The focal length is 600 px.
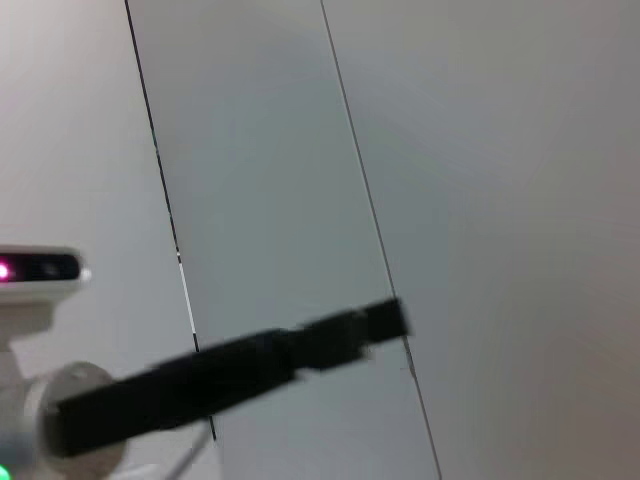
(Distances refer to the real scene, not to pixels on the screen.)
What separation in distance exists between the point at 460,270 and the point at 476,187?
8.2 centimetres

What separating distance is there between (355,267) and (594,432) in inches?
11.31

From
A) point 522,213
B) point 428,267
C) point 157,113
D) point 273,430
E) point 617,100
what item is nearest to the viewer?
point 617,100

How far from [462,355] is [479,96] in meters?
0.247

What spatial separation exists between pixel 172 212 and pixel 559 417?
0.636 m

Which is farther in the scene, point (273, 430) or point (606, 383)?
point (273, 430)

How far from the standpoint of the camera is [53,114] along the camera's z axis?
866 mm

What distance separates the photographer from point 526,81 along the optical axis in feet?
1.724

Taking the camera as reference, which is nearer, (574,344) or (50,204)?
(574,344)

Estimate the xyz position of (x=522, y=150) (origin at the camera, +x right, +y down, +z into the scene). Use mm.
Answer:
(171, -79, 533)

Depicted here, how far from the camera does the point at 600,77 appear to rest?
484 millimetres

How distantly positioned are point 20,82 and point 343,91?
0.478m

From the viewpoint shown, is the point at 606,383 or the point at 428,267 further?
the point at 428,267

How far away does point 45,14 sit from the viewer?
2.909ft

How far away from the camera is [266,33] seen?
752 millimetres

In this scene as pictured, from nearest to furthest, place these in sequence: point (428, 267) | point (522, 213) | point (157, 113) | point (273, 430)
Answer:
point (522, 213)
point (428, 267)
point (273, 430)
point (157, 113)

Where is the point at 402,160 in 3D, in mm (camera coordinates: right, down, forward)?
(78, -83, 624)

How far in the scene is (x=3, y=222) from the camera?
31.38 inches

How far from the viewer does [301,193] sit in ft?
2.405

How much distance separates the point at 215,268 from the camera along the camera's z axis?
87.5 cm

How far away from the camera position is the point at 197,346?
0.922 m

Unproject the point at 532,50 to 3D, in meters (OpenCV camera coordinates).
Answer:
(0.175, -0.162, 0.520)

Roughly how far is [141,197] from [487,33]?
0.581 m
